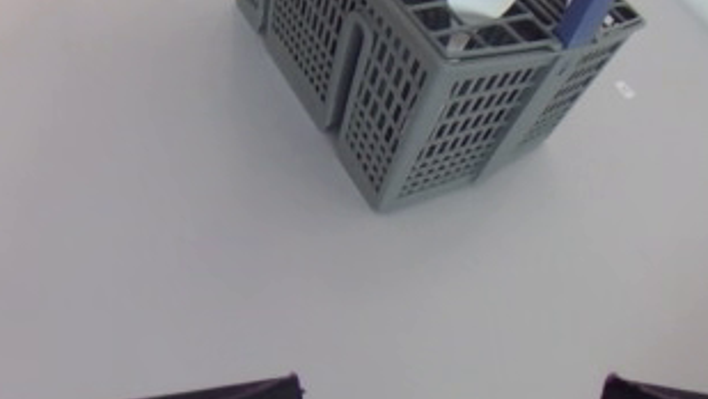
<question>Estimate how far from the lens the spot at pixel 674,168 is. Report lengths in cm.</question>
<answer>The spot at pixel 674,168 sits about 36.1 cm away.</answer>
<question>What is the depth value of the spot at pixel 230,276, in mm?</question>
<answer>About 255 mm from the camera.</answer>
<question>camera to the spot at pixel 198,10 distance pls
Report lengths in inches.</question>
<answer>Approximately 13.9 in.</answer>
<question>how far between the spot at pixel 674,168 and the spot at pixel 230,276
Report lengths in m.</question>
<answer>The distance is about 0.340 m.</answer>
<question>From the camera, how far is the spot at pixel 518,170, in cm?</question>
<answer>Close to 32.4 cm.</answer>
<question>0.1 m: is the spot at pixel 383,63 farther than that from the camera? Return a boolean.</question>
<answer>True</answer>
